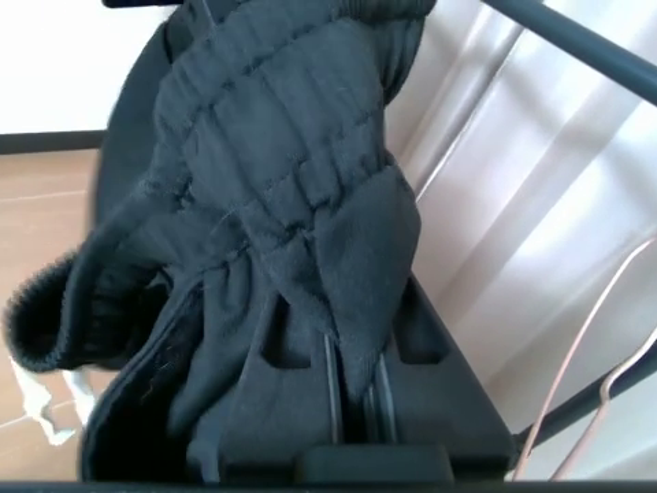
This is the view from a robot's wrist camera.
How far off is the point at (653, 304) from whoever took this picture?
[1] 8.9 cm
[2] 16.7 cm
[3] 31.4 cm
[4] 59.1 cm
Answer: [4] 59.1 cm
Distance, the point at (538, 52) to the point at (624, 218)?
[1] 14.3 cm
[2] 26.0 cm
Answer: [2] 26.0 cm
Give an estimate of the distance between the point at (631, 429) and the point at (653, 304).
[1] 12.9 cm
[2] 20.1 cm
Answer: [2] 20.1 cm
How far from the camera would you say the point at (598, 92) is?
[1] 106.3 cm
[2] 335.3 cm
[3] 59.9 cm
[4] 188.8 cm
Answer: [3] 59.9 cm
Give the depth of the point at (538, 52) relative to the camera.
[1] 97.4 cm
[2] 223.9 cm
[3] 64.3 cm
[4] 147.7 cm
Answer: [3] 64.3 cm
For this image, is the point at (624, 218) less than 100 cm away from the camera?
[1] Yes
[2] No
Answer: [1] Yes
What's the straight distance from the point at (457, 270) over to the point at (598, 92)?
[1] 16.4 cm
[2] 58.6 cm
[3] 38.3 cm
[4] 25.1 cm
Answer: [3] 38.3 cm
